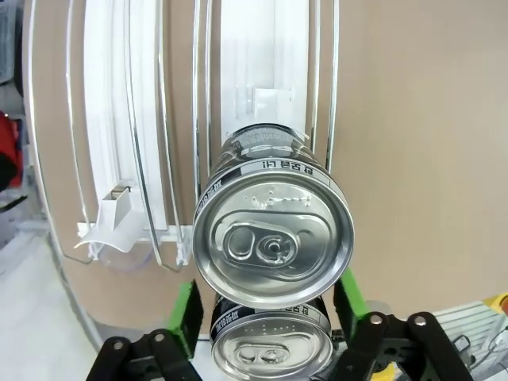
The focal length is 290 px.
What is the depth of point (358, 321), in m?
0.104
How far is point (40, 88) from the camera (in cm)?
19.5
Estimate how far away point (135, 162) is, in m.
0.222
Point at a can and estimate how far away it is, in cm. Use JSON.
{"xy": [272, 234], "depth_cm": 9.1}
